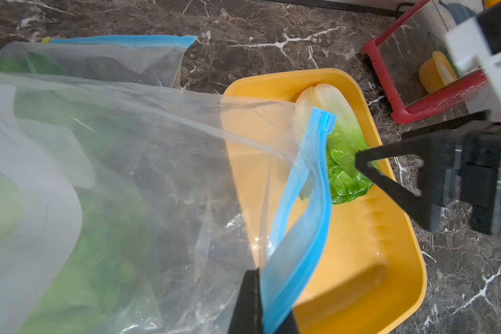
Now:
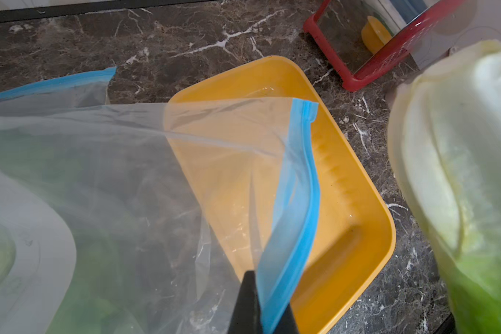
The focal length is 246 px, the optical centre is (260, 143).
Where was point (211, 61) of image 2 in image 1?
[267, 59]
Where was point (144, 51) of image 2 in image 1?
[207, 34]
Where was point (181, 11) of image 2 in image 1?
[248, 4]
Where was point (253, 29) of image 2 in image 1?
[313, 38]
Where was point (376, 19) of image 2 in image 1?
[442, 55]
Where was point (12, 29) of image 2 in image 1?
out of view
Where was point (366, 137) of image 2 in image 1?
[406, 174]
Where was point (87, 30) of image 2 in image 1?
[158, 2]
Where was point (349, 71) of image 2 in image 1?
[401, 102]
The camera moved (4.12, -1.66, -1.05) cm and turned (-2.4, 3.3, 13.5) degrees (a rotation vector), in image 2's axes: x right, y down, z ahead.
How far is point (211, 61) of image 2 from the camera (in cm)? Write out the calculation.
Match in image 1: (267, 59)
Lens distortion: small, but non-square pixels can throw off triangulation
Depth by eye ~ 45.7 cm
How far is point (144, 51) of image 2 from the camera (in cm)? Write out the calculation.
Match in image 1: (207, 34)
Lens distortion: small, but non-square pixels can throw off triangulation
Depth by eye ~ 42.0 cm
